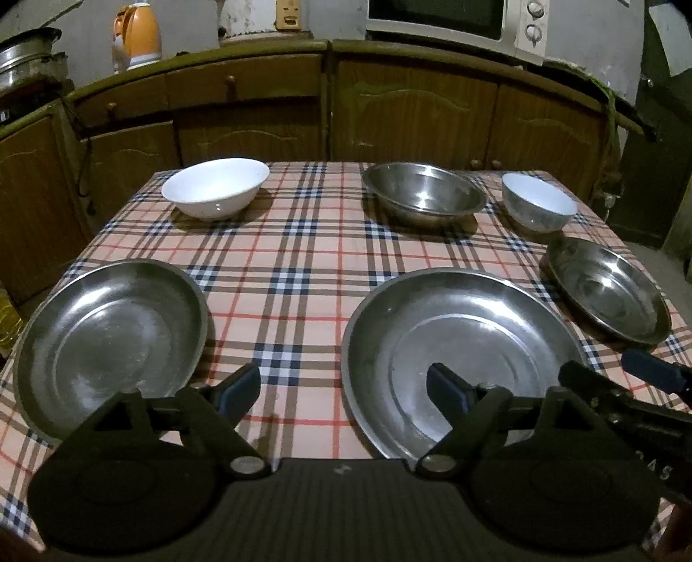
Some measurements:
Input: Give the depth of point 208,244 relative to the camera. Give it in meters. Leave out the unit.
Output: 0.37
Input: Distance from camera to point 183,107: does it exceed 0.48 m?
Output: yes
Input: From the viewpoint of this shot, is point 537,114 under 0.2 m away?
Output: no
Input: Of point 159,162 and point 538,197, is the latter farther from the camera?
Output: no
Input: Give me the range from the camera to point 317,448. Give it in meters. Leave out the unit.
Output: 0.20
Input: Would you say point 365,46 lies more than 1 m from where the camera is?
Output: no
